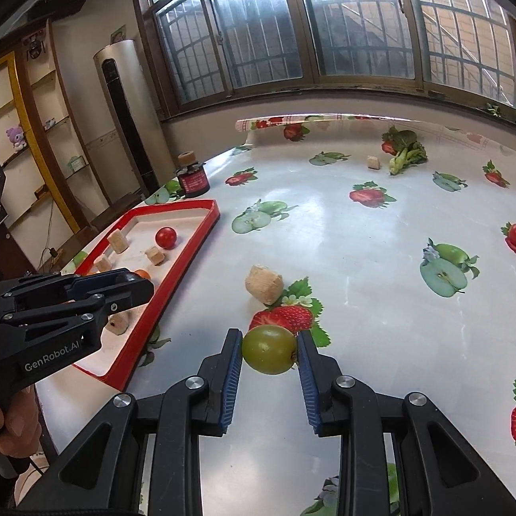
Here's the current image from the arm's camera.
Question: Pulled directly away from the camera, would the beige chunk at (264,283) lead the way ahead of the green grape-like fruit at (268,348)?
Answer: yes

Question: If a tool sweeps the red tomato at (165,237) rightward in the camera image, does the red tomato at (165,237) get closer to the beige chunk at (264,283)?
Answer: yes

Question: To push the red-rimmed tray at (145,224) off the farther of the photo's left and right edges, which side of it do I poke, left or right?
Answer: left

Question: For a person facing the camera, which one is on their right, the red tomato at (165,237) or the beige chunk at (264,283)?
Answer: the red tomato

